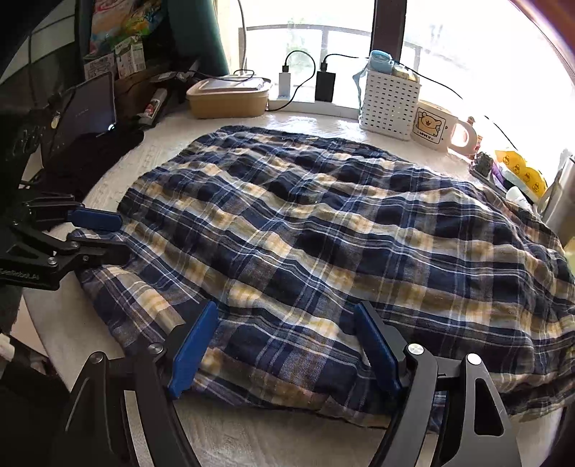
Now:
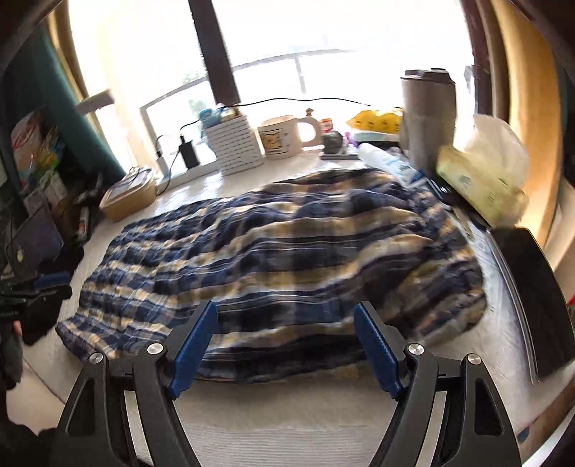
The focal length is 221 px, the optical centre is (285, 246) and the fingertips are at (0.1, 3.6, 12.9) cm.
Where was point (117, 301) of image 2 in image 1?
[214, 235]
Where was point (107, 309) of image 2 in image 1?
[181, 239]
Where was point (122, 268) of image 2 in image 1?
[227, 180]
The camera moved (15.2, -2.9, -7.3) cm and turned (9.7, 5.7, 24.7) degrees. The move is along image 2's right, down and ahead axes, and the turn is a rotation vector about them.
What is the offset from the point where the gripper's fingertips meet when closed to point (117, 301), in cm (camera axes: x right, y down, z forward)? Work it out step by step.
In image 1: (214, 235)
Lens distortion: too large to triangulate
Depth ≈ 20.8 cm
Right of the camera ≈ -20.6 cm
Down from the camera ≈ 6.7 cm
Offset = (right, down, depth) − fingertips = (-20.6, 6.7, 20.8) − (0.1, 3.6, 12.9) = (-20.7, 3.1, 7.9) cm
Would closing now pinch that exact spot? no
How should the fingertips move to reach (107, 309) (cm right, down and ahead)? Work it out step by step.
In image 1: (181, 239)
Lens distortion: too large to triangulate
Depth ≈ 20.9 cm
Right of the camera ≈ -23.0 cm
Down from the camera ≈ 8.2 cm
Offset = (right, down, depth) − fingertips = (-23.0, 8.2, 20.9) − (0.1, 3.6, 12.9) = (-23.1, 4.6, 8.0) cm
Would closing now pinch that exact spot? no
